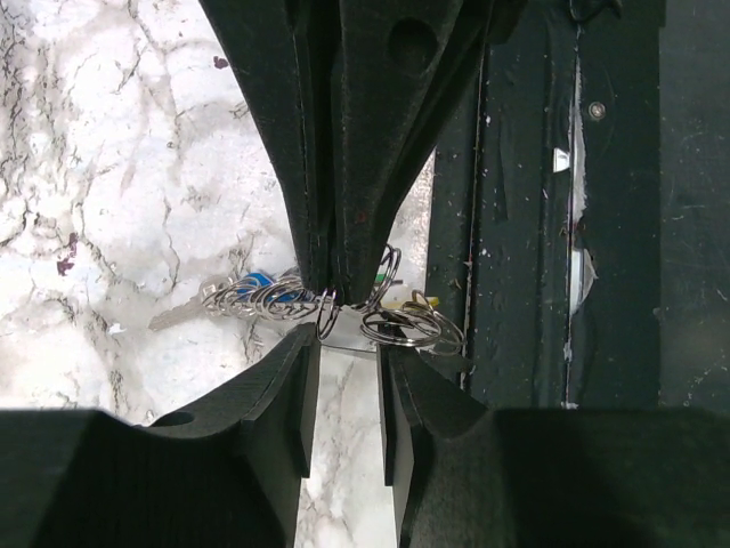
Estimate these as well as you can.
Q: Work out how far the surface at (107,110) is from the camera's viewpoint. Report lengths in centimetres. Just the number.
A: 26
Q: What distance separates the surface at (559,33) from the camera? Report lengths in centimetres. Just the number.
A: 30
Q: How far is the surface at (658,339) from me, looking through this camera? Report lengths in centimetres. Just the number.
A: 28
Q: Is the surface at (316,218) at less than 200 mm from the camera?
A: yes
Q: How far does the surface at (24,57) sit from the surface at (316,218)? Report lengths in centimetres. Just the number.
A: 27
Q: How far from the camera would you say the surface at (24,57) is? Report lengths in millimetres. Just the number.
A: 262
